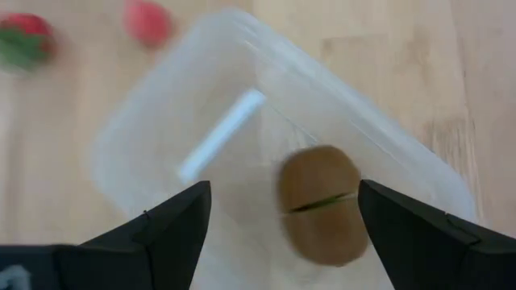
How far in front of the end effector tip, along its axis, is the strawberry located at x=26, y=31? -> Looks like 109 mm.
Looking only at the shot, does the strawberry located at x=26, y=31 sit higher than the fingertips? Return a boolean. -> True.
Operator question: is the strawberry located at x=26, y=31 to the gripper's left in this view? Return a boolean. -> True
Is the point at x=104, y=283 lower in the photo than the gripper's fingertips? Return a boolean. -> True.
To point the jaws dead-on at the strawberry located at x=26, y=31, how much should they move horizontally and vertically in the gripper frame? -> Move the gripper 179 mm to the left and 68 mm up.
